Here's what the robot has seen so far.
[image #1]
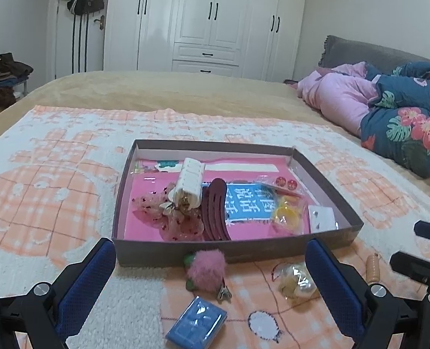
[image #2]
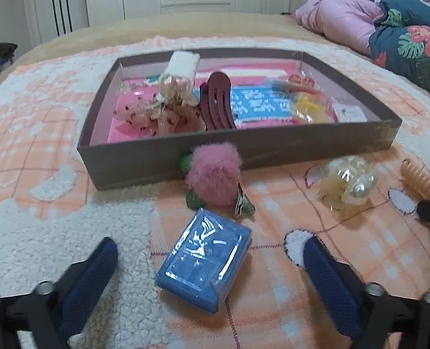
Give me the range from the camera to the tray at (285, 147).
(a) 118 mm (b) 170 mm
b
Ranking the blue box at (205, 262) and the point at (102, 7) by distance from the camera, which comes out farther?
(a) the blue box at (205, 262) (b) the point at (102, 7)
b
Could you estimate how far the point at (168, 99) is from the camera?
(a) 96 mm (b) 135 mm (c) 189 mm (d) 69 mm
c
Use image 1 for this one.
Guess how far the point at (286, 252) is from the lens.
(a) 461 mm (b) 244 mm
b
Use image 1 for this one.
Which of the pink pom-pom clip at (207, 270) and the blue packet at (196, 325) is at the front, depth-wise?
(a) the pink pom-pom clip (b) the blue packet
b
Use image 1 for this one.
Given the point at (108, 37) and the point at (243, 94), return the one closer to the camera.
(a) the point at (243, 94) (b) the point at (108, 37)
a
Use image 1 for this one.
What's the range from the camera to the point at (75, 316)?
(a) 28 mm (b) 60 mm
b
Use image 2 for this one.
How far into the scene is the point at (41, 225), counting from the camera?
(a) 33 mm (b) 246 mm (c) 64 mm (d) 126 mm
d
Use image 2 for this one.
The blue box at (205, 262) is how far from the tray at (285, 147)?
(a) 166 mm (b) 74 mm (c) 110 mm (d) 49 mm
c
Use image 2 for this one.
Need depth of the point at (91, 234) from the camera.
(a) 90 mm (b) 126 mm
b
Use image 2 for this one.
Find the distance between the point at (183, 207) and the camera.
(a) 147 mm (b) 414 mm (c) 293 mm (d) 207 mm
a
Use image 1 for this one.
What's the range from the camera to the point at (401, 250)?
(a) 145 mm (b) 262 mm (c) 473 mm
b
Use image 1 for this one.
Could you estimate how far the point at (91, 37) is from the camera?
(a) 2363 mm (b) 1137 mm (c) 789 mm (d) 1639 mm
a
